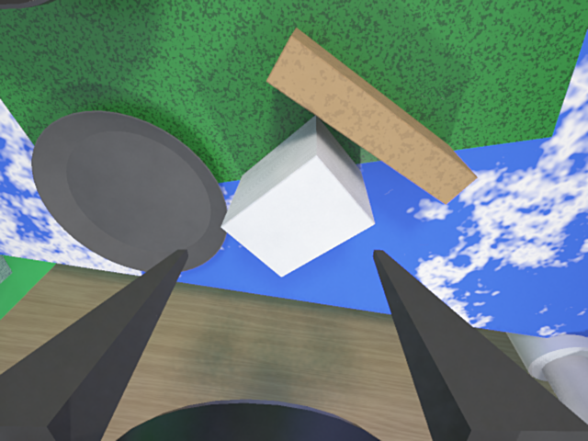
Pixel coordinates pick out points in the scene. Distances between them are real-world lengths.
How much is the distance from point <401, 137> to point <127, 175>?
254 millimeters

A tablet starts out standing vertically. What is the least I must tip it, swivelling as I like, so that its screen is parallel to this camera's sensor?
53°

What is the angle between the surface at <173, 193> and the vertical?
90°

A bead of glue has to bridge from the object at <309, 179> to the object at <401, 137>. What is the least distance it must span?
14 millimeters

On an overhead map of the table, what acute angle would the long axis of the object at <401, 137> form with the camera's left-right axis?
33°

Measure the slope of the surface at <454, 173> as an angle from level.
0°

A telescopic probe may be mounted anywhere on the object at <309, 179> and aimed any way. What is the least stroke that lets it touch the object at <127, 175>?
19 millimeters

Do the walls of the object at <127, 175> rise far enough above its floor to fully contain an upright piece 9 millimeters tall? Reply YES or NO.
YES

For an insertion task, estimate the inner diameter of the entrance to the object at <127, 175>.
187 millimeters

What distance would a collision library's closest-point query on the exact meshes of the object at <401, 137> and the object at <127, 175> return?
98 millimeters

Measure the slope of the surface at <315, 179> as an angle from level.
0°

